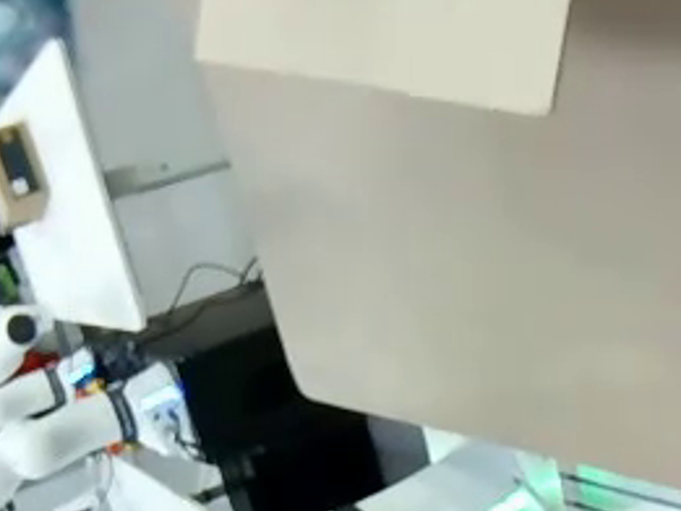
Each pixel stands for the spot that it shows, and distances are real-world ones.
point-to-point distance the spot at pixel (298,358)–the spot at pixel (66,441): 92.0 centimeters.
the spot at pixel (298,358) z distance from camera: 101.7 centimeters.
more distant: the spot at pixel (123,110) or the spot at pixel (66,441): The spot at pixel (123,110).
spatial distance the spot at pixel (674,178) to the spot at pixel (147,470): 183.8 centimeters.
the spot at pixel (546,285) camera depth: 61.9 centimeters.
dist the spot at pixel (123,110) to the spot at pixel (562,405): 297.1 centimeters.
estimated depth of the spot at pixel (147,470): 213.7 centimeters.
